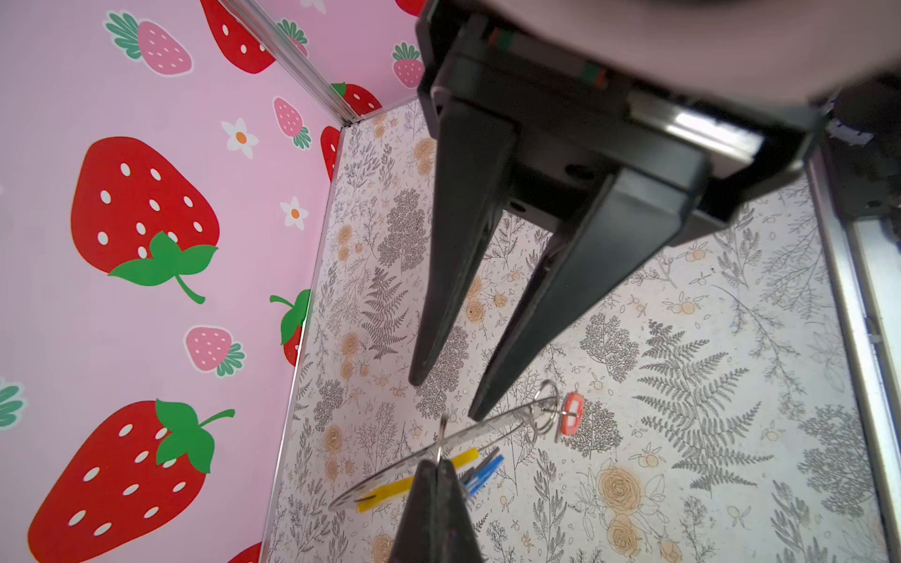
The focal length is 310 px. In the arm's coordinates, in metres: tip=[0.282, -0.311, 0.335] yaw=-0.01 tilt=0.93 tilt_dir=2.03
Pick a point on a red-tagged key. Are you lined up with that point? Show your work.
Red-tagged key: pixel (573, 420)
Going straight down, the gripper lands at: (580, 428)
Error right in the image ≈ -0.005 m
Error up in the image ≈ 0.008 m
Image right, in the arm's axes = (cos(yaw), sin(yaw)) = (cos(-0.01), sin(-0.01)) = (1.000, -0.010)
Image up, in the arm's axes = (-sin(yaw), cos(yaw)) = (0.010, 1.000)
Move = error right × image right + error up × image up = -0.005 × (1.000, -0.010) + 0.008 × (0.010, 1.000) = (-0.005, 0.008) m
Goal = tip + move = (0.282, -0.311) + (-0.005, 0.008) = (0.277, -0.303) m
Distance to move = √((-0.005)² + 0.008²) = 0.009 m
Lined up (within 0.02 m)? 0.009 < 0.02, so yes
